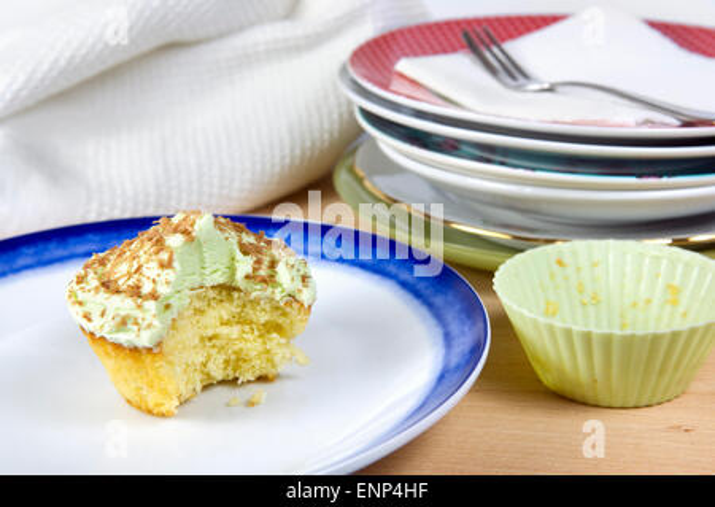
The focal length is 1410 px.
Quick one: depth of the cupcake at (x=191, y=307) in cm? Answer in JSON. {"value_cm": 39.7}
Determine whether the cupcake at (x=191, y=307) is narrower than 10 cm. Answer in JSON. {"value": true}
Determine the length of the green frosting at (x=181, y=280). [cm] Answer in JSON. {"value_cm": 6.5}
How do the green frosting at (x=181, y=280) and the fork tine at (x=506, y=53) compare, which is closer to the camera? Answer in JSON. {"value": "green frosting"}
